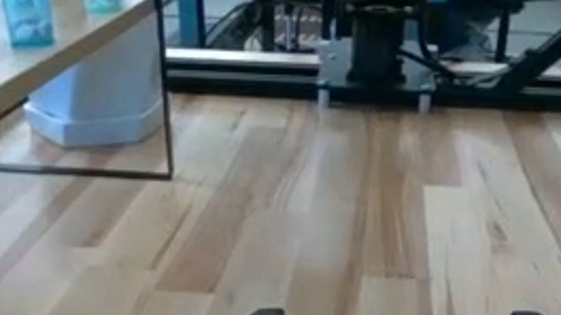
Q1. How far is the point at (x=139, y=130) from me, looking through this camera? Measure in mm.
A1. About 639 mm.

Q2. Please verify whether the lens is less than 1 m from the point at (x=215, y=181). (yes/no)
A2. yes

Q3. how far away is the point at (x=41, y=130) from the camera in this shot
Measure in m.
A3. It's roughly 0.648 m from the lens.

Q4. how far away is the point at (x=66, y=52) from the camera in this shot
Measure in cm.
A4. Maybe 37.9 cm.

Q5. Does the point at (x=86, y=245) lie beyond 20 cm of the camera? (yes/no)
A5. yes

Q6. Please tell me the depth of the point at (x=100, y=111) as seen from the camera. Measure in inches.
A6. About 24.5 in.

